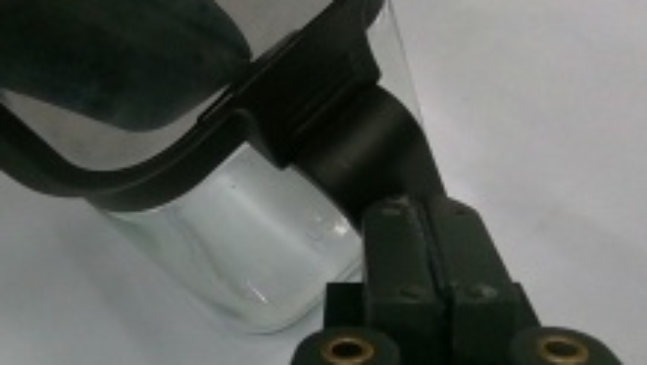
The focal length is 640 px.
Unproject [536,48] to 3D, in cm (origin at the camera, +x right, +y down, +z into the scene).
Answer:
(6.5, -4.1, 19.3)

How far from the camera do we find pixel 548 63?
0.188 meters

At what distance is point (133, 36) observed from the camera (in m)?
0.066

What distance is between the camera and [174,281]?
7.30 inches

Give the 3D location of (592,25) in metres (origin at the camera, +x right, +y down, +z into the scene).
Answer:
(0.082, -0.048, 0.191)

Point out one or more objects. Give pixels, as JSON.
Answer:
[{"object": "glass jar", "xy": [248, 248]}]

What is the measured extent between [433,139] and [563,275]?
0.055 meters

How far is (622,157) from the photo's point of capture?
0.163m

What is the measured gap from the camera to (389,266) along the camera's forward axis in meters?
0.079

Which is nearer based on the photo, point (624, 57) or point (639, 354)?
point (639, 354)

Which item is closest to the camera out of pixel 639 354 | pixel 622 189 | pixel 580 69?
pixel 639 354

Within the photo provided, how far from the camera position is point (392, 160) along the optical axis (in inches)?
3.43

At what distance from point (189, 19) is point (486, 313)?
4.6cm

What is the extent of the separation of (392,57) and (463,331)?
14.4 centimetres

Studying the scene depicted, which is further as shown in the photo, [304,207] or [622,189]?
[304,207]

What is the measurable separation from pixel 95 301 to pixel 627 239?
14.7cm

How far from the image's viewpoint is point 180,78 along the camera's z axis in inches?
2.94

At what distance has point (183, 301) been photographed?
0.180m
